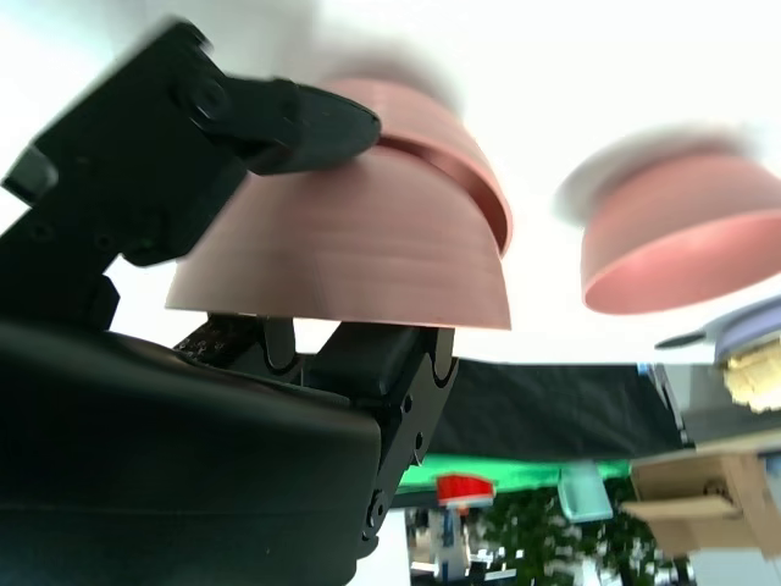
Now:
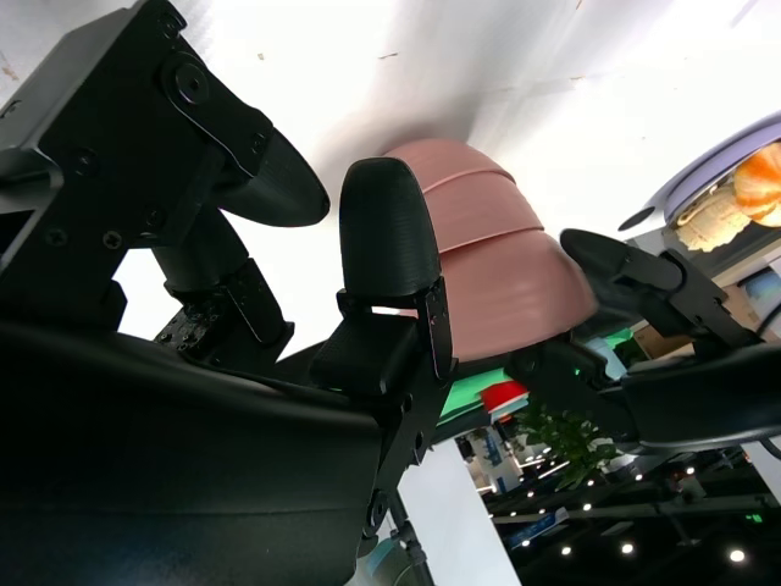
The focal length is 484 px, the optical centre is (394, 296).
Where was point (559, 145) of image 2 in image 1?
hidden
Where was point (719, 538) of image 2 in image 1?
out of view
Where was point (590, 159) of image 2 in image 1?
hidden
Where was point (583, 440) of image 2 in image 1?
[542, 559]
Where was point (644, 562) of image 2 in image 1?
out of view
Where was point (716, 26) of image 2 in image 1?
out of view
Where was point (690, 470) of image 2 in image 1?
out of view
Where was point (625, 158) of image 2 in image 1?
hidden
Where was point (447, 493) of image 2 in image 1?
[376, 566]
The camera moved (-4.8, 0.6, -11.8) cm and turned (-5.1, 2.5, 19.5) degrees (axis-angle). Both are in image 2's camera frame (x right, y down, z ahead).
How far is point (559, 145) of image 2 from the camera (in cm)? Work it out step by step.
Match in image 1: hidden, so can't triangulate
Depth by eye: about 44.3 cm
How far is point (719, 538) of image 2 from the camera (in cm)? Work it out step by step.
Match in image 1: out of view, so can't triangulate
Depth by eye: about 402.7 cm
